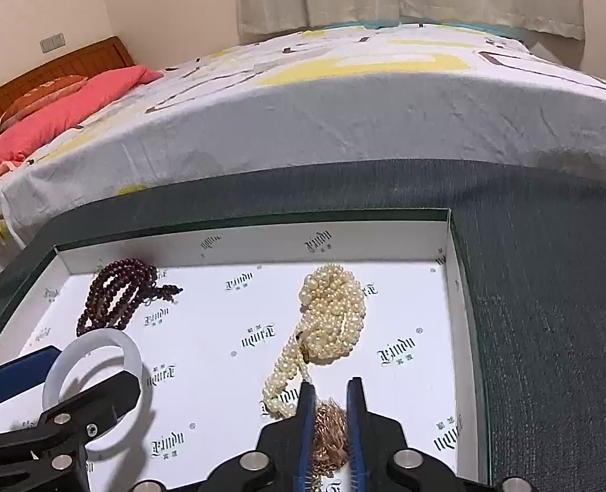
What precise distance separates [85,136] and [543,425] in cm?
82.3

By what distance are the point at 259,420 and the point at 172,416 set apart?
0.047 m

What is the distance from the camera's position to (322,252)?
0.208 m

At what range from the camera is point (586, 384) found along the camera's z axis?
11.6 cm

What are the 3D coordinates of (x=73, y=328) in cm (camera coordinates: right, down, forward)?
(-17.7, 5.4, 22.2)

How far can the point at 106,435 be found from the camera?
0.144 m

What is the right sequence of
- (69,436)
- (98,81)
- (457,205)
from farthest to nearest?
(98,81), (457,205), (69,436)

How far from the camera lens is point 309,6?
54.45 inches

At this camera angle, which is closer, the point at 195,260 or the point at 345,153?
the point at 195,260

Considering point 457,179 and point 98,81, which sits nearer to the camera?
point 457,179

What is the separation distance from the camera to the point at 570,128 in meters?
0.264

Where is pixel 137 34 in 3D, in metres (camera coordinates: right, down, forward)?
(-1.025, -1.345, 1.701)

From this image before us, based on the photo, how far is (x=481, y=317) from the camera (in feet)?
0.539

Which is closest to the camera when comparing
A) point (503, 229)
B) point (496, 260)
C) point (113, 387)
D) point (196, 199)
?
point (113, 387)

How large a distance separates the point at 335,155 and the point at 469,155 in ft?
0.452

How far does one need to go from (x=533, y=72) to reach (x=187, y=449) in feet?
1.641

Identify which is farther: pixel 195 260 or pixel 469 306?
pixel 195 260

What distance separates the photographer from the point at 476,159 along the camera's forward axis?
0.315m

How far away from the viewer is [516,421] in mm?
114

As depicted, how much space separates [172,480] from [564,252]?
0.268 meters

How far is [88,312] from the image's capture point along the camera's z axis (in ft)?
0.728

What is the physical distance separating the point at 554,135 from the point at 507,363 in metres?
0.267

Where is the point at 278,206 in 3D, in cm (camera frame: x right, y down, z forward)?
(-2.1, -3.4, 29.9)
